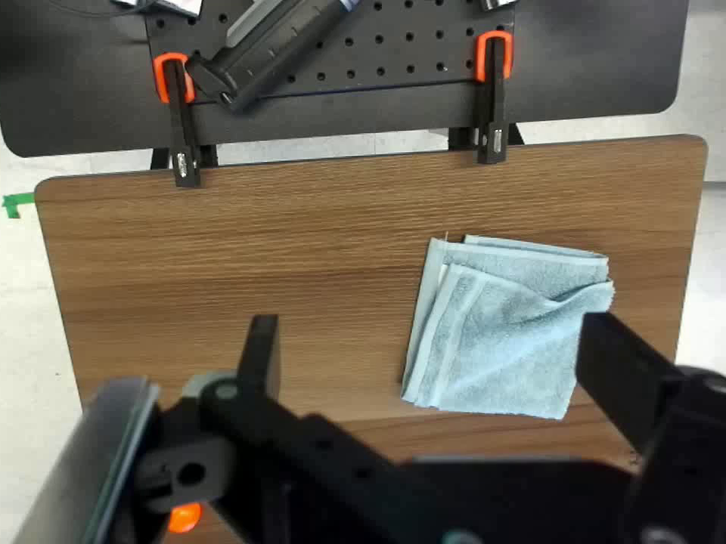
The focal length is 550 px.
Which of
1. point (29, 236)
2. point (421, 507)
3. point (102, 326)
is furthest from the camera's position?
point (29, 236)

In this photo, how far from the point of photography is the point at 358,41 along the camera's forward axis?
46.4 cm

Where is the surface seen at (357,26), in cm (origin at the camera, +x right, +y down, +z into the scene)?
(-0.5, -20.4, 46.0)

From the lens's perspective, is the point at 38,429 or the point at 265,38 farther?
the point at 38,429

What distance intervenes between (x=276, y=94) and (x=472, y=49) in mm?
169

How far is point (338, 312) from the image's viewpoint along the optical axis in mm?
549

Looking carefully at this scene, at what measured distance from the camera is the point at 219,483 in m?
0.105

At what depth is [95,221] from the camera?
1.648ft

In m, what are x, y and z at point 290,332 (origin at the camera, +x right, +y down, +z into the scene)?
(-0.073, 0.060, 0.552)

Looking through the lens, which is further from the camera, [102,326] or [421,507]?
[102,326]

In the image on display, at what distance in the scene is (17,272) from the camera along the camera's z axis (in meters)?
1.239

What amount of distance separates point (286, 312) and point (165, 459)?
44.7 cm

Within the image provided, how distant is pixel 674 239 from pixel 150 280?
50.9cm

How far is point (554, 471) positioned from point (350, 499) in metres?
0.037

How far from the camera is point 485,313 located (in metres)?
0.556

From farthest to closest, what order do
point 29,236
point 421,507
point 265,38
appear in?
point 29,236 → point 265,38 → point 421,507

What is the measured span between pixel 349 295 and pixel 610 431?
0.327m

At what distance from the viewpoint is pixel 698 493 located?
0.079 meters

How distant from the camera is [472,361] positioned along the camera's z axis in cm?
56.2

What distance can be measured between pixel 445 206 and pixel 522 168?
78 mm

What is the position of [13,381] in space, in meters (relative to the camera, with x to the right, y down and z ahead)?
(-0.855, 0.268, 1.324)

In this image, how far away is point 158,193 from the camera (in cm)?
49.8

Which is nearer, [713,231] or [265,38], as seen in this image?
[265,38]
